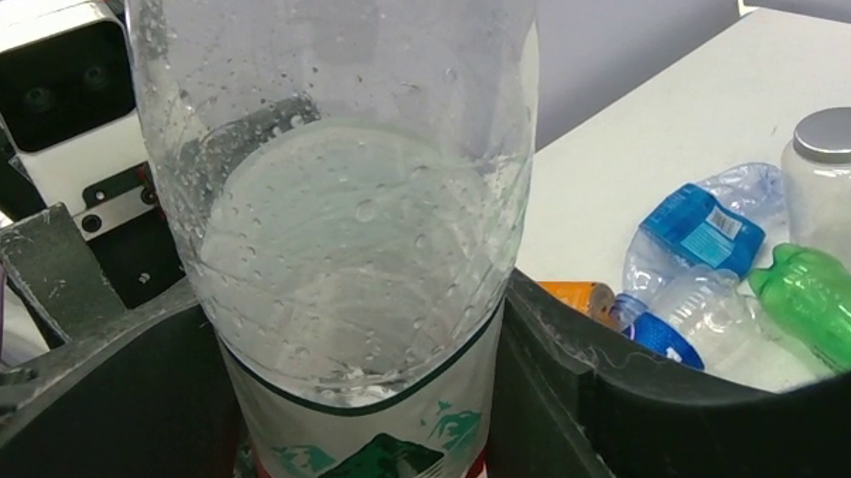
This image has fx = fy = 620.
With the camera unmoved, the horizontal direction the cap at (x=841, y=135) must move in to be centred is left.
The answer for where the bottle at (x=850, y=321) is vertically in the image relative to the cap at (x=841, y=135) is down.
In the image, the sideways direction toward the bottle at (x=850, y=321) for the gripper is right.
